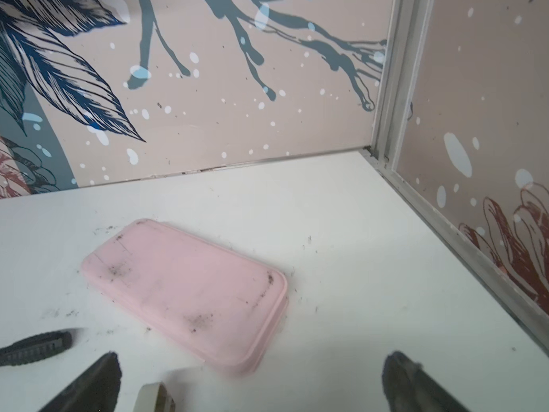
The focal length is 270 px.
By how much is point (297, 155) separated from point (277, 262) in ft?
0.89

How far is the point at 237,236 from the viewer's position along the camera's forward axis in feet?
1.05

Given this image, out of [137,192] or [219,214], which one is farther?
[137,192]

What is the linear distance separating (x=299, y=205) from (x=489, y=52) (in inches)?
10.05

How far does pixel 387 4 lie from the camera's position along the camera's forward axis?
1.352ft

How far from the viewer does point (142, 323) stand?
23.4 centimetres

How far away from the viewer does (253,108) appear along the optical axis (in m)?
0.46

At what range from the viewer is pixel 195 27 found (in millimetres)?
389

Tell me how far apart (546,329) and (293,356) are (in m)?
0.25

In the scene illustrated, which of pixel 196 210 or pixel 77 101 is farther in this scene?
pixel 77 101

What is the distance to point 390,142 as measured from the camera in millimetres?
495

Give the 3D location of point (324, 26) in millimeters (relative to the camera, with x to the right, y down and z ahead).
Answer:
(73, -253, 414)

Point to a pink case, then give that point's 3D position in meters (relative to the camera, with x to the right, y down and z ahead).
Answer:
[187, 292], at (-0.075, 0.069, 0.221)

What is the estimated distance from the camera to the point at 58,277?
0.28 metres

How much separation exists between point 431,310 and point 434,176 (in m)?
0.24

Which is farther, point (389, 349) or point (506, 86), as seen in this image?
point (506, 86)

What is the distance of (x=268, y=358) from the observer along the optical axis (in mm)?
207

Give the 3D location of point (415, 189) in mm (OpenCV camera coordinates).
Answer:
(233, -25, 467)
